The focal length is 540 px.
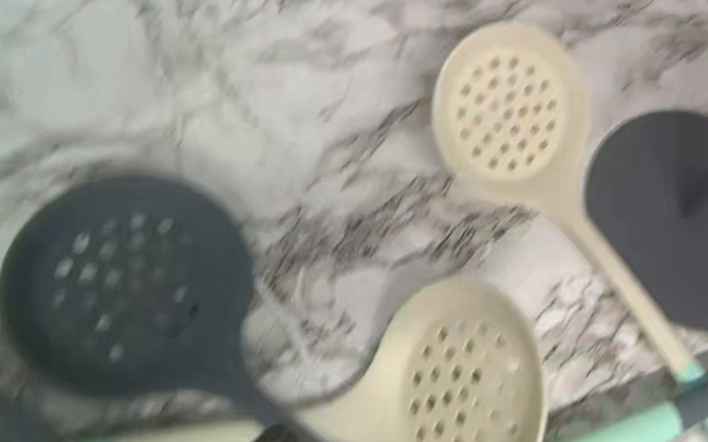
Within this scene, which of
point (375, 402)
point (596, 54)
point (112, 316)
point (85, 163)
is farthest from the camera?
point (85, 163)

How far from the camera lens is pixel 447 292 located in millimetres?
275

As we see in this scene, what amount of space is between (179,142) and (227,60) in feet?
0.197

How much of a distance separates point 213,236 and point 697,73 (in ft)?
1.065

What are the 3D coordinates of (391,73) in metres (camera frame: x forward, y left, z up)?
(0.358, -0.027, 0.093)

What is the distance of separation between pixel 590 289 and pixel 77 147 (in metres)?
0.312

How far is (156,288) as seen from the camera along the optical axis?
0.318 meters

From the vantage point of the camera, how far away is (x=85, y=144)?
0.370 metres

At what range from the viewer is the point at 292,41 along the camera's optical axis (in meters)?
0.378

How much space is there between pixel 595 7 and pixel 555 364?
239mm

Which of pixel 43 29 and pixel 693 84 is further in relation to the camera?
pixel 43 29

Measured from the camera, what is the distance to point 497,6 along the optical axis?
0.364 metres

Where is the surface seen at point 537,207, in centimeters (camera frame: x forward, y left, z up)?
(30.4, -11.0, 0.7)

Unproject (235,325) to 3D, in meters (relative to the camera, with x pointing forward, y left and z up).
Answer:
(0.318, 0.056, -0.049)

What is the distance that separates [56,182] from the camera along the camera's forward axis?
1.194 ft

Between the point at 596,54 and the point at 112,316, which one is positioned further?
the point at 596,54

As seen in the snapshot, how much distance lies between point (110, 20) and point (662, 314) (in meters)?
0.393

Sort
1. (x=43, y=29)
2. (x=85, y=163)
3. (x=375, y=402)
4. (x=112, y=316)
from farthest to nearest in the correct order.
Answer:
(x=43, y=29)
(x=85, y=163)
(x=112, y=316)
(x=375, y=402)

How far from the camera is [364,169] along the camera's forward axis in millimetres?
338

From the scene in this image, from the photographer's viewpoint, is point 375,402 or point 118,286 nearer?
point 375,402

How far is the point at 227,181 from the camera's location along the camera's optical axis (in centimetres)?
34.9

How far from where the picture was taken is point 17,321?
0.291m

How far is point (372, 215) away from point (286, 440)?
0.226 m
